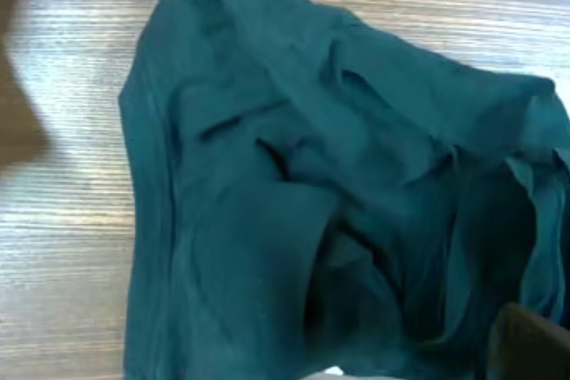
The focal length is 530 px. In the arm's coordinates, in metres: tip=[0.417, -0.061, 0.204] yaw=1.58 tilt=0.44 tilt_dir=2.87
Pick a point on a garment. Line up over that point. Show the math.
Garment: pixel (377, 197)
Spot straight below the gripper: (191, 192)
Offset right in the picture ≈ 0.102 m
Offset up in the picture ≈ -0.003 m
Picture right, in the arm's axes = (cos(yaw), sin(yaw)) = (cos(1.58), sin(1.58)) = (-0.009, 1.000)
Picture up, in the arm's axes = (-sin(yaw), cos(yaw)) = (-1.000, -0.009)
Move = offset right × picture right + offset up × picture up = 0.102 × (-0.009, 1.000) + (-0.003) × (-1.000, -0.009) = (0.002, 0.102) m
Target = tip + move = (0.417, -0.061) + (0.002, 0.102) = (0.419, 0.041) m
Distance to move = √(0.002² + 0.102²) = 0.102 m
Lined up before moving (within 0.02 m)? 0.102 ≥ 0.02, so no
